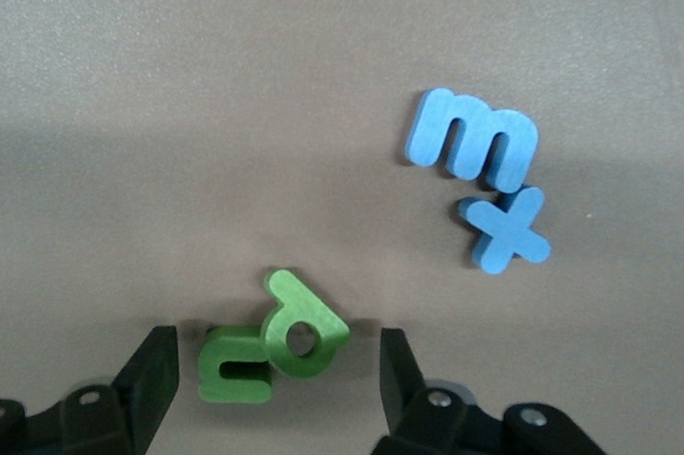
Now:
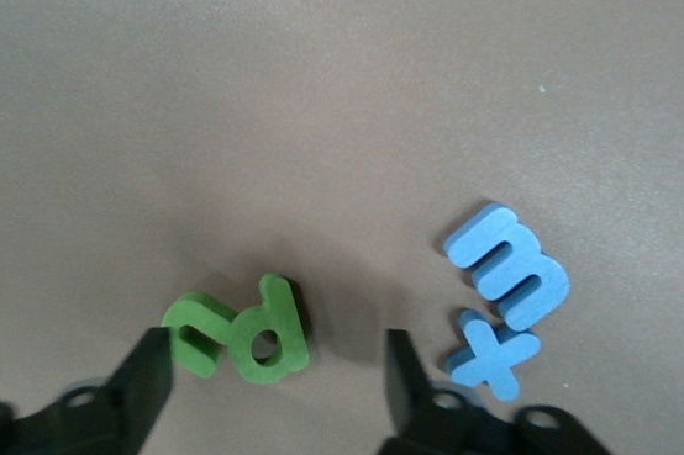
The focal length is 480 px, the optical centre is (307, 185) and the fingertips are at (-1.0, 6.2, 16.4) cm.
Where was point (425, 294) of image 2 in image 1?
[416, 209]
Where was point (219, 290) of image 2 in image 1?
[234, 315]
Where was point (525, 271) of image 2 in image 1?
[488, 135]
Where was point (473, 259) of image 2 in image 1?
[437, 151]
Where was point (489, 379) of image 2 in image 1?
[516, 249]
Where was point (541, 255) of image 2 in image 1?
[493, 112]
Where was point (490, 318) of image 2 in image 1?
[485, 195]
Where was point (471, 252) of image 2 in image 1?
[430, 146]
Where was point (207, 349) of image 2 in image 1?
[253, 374]
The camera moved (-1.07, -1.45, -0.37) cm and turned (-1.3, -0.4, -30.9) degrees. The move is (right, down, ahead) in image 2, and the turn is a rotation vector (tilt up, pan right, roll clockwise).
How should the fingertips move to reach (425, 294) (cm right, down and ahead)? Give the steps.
Match in image 1: (416, 209)
Lens distortion: small
Without the rotation = (416, 209) rotated by (1.3, 0.4, 30.9) degrees = (394, 252)
Shift in y = 252 − 294 = -42 px
Pixels from centre = 252 − 185 = 67 px
Depth = (focal length × move down − pixels from centre × move ahead) ÷ shift = (480 × (-1.45) − 67 × (-0.37)) ÷ (-42) = (-696 − (-24.79)) ÷ (-42) = -671.21 ÷ (-42) = 16.0 cm
Right of the camera = (x − centre x) × depth ÷ focal length = (425 − 307) × 16.0 ÷ 480 = 3.9 cm
Down from the camera = (y − centre y) × depth ÷ focal length = (294 − 185) × 16.0 ÷ 480 = 3.6 cm
From the fingertips = (right, down, depth) − fingertips = (3.9, 3.6, 16.0) − (-1.0, 6.2, 16.4) = (4.9, -2.6, -0.4) cm
Is that point where the fingertips would close? no
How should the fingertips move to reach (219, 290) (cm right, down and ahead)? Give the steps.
Match in image 1: (234, 315)
Lens distortion: small
Without the rotation = (234, 315) rotated by (1.3, 0.4, 30.9) degrees = (184, 249)
Shift in y = 249 − 290 = -41 px
Pixels from centre = 249 − 185 = 64 px
Depth = (focal length × move down − pixels from centre × move ahead) ÷ shift = (480 × (-1.45) − 64 × (-0.37)) ÷ (-41) = (-696 − (-23.68)) ÷ (-41) = -672.32 ÷ (-41) = 16.4 cm
Right of the camera = (x − centre x) × depth ÷ focal length = (219 − 307) × 16.4 ÷ 480 = -3.0 cm
Down from the camera = (y − centre y) × depth ÷ focal length = (290 − 185) × 16.4 ÷ 480 = 3.6 cm
From the fingertips = (right, down, depth) − fingertips = (-3.0, 3.6, 16.4) − (-1.0, 6.2, 16.4) = (-2.0, -2.6, 0.0) cm
Is that point where the fingertips would close? no
